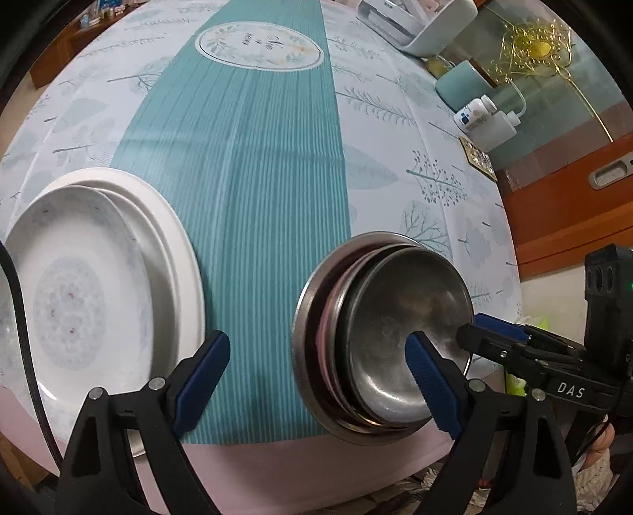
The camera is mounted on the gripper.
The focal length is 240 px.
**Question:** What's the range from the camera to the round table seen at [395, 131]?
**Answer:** 0.281 metres

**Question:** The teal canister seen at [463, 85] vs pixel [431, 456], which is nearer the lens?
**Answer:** pixel [431, 456]

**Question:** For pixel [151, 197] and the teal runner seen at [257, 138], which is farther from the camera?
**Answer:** the teal runner seen at [257, 138]

